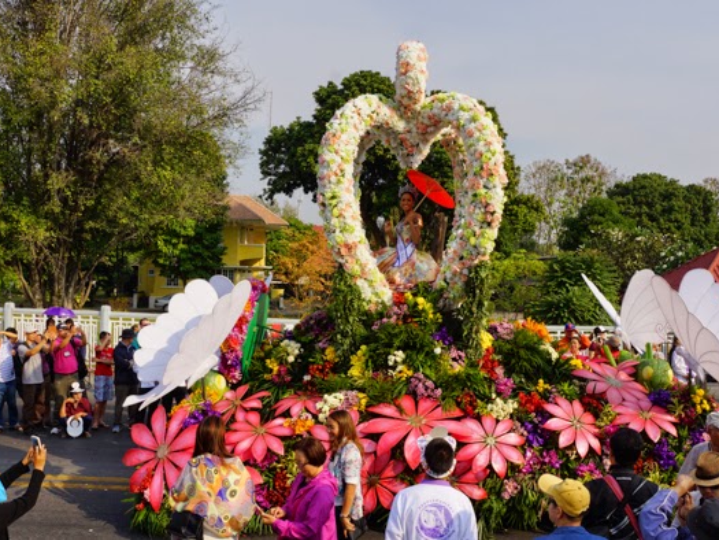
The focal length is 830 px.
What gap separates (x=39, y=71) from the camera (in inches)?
903

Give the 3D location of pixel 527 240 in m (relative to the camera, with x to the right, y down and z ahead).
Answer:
(12.57, -2.20, 61.35)

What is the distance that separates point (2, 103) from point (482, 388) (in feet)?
65.0

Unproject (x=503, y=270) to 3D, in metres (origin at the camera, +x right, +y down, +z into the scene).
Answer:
(4.93, 0.02, 28.21)

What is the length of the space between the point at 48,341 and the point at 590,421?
812 centimetres

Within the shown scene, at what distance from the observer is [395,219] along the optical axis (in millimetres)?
10342

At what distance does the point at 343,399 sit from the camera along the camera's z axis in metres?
7.87

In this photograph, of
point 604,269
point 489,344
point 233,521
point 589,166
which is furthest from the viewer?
point 589,166

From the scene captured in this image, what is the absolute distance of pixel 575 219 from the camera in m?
51.0

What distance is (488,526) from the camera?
24.2ft

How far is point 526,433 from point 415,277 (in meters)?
2.45

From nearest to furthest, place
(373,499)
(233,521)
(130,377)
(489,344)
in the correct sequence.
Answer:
1. (233,521)
2. (373,499)
3. (489,344)
4. (130,377)

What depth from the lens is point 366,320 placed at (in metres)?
8.73

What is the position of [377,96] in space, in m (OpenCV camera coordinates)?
(0.20, -1.96, 9.39)

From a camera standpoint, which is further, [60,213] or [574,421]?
[60,213]

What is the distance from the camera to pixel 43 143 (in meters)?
24.6

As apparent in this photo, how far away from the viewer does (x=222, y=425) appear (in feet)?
15.9

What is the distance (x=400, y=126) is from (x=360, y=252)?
1603mm

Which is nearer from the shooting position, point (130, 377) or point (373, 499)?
point (373, 499)

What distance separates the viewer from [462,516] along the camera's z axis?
4.10 m

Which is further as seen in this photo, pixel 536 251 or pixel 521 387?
pixel 536 251

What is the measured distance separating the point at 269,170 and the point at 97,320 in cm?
1756

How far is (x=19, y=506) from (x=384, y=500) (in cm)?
361
